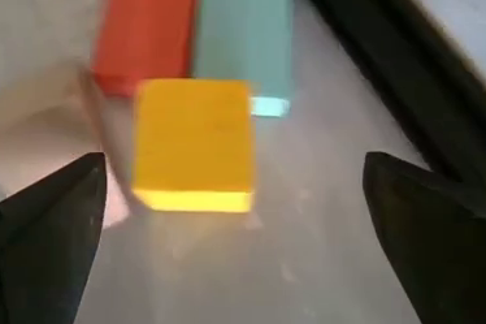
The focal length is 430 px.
The distance separating the light blue-green block at <247, 20> from the fingertips is 5.1 centimetres.
The lateral correction needed for the red block at <151, 8> is to the left.
The remaining forward travel before the fingers are even with the red block at <151, 8> is 4.4 centimetres.
From where the picture was taken, the yellow block at <192, 143> is about 10.3 centimetres away.
Aligning the TCP with the yellow block at <192, 143> requires a shift to the left.
